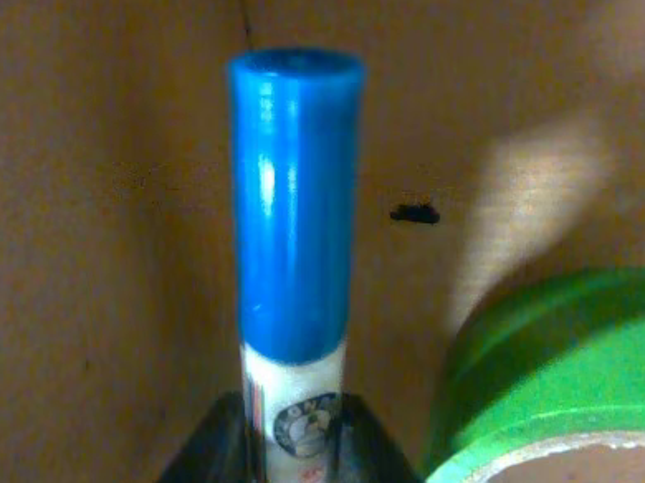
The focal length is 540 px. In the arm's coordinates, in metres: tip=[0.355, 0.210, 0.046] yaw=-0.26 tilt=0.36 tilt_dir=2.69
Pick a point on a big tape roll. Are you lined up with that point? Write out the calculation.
Big tape roll: at (622, 356)
Where the gripper would land: (291, 416)
Gap right in the picture ≈ 0.054 m
Gap up in the picture ≈ 0.010 m
Picture right, in the arm's axes = (cos(yaw), sin(yaw)) = (cos(-0.26), sin(-0.26)) = (0.966, -0.257)
Picture up, in the arm's axes = (-sin(yaw), cos(yaw)) = (0.257, 0.966)
Move = gap right · picture right + gap up · picture up = 0.054 · (0.966, -0.257) + 0.010 · (0.257, 0.966) = (0.055, -0.004) m
Goal = tip + move = (0.355, 0.210) + (0.055, -0.004) = (0.410, 0.206) m
Distance to move = √(0.055² + (-0.004)²) = 0.055 m
Lined up (within 0.02 m)? 0.055 ≥ 0.02, so no
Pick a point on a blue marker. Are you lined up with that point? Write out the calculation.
Blue marker: at (295, 83)
Where the gripper would land: (291, 416)
Gap right in the picture ≈ 0.006 m
Gap up in the picture ≈ 0.060 m
Picture right, in the arm's axes = (cos(yaw), sin(yaw)) = (cos(-0.26), sin(-0.26)) = (0.966, -0.257)
Picture up, in the arm's axes = (-sin(yaw), cos(yaw)) = (0.257, 0.966)
Move = gap right · picture right + gap up · picture up = 0.006 · (0.966, -0.257) + 0.060 · (0.257, 0.966) = (0.021, 0.056) m
Goal = tip + move = (0.355, 0.210) + (0.021, 0.056) = (0.376, 0.266) m
Distance to move = √(0.021² + 0.056²) = 0.060 m
Lined up (within 0.02 m)? 0.060 ≥ 0.02, so no
